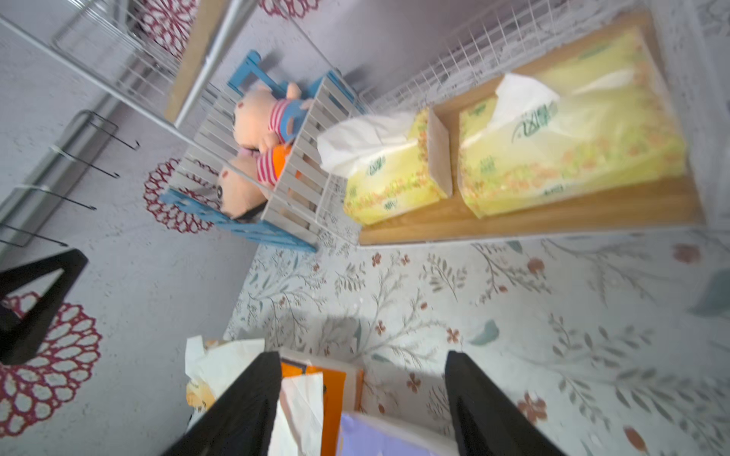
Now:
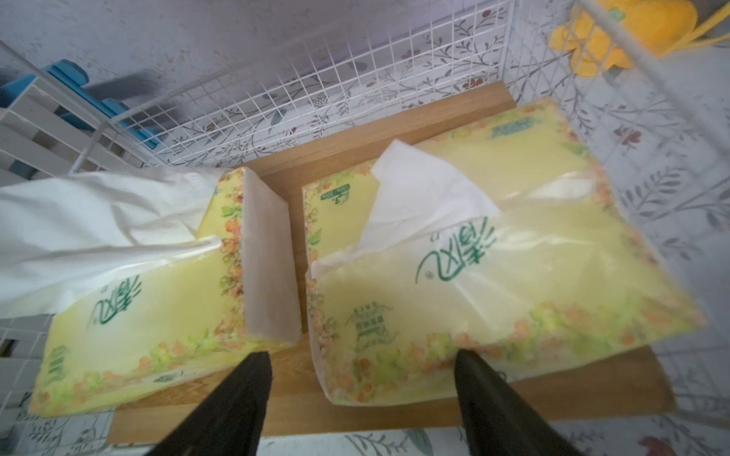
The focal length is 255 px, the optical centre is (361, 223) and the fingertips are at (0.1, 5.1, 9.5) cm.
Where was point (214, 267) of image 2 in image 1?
[415, 150]
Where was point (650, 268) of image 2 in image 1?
[654, 112]
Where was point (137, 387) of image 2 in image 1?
[378, 208]
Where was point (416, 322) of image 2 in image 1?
[510, 162]
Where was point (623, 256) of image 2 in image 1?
[635, 108]
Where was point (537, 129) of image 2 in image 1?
[610, 50]
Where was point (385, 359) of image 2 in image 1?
[491, 180]
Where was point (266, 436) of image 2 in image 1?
[430, 241]
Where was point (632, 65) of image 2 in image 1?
out of view
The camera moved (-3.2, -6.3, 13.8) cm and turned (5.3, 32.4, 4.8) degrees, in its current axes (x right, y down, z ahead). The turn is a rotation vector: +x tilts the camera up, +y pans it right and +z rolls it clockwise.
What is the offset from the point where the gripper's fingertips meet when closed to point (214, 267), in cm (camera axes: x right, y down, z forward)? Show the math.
In image 1: (415, 150)
Lens distortion: small, but non-square pixels can throw off triangulation
Depth ≈ 12.0 cm
Right of the camera ≈ -6.9 cm
Down from the camera ≈ 1.9 cm
Offset = (right, down, depth) - fingertips = (-6.9, 1.9, 12.0) - (0.1, 5.1, 9.5) = (-7.0, -3.2, 2.5) cm
If I closed now, would that point be between the fingertips? no
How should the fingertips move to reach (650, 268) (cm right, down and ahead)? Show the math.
In image 1: (654, 112)
Lens distortion: small
With the camera's turn undone = (654, 112) rotated by (-5.3, -32.4, -4.8) degrees = (428, 157)
Parallax in x = 428 - 650 = -222 px
Pixels from centre = 428 - 361 = 67 px
Depth = (focal length * move right - pixels from centre * move ahead) / parallax = (255 * (-3.2) - 67 * 13.8) / (-222) = (-816 - 924.6) / (-222) = -1740.6 / (-222) = 7.8 cm
Right of the camera = (x - centre x) * depth / focal length = (650 - 361) * 7.8 / 255 = 8.8 cm
Down from the camera = (y - centre y) * depth / focal length = (268 - 223) * 7.8 / 255 = 1.4 cm
Offset = (right, down, depth) - fingertips = (8.8, 1.4, 7.8) - (0.1, 5.1, 9.5) = (8.7, -3.7, -1.7) cm
If I closed now, would that point be between the fingertips? no
